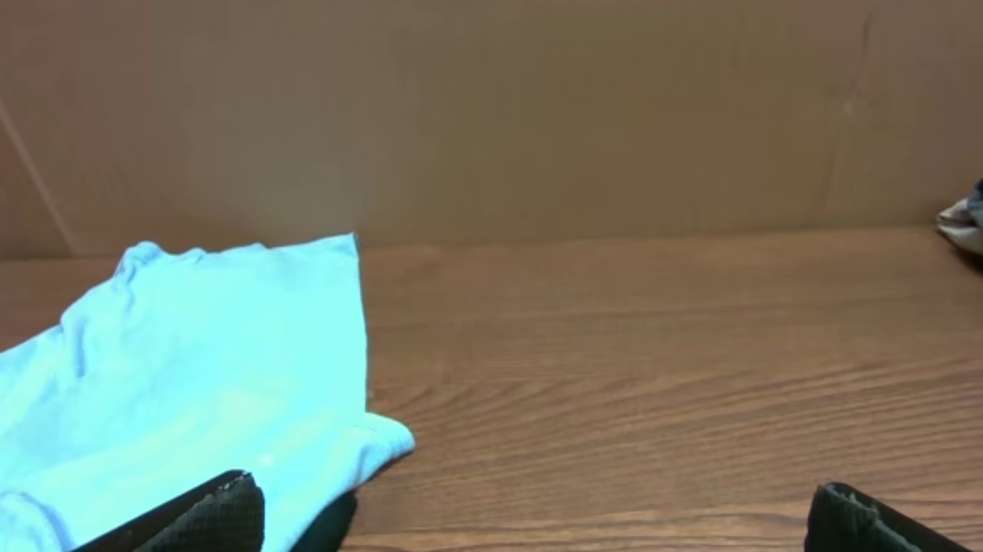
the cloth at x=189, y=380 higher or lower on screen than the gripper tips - Higher.
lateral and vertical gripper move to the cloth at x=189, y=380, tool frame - Left: 240 millimeters, down: 149 millimeters.
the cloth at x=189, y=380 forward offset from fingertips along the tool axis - 256 millimeters.
